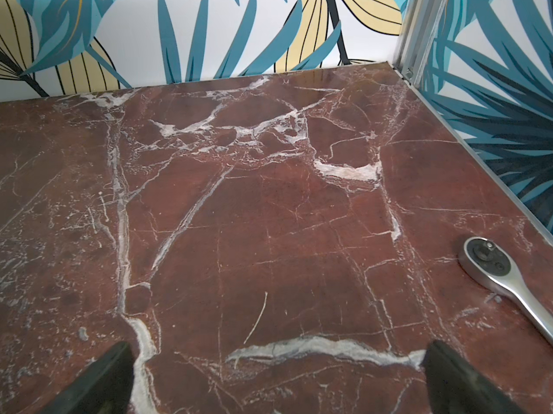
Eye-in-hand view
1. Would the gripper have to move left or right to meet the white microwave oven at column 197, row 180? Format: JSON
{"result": null}
2. Where in the image do you see a ratchet, and how far from the camera (in inches)? Format: JSON
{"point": [498, 275], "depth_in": 8}
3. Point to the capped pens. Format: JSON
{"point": null}
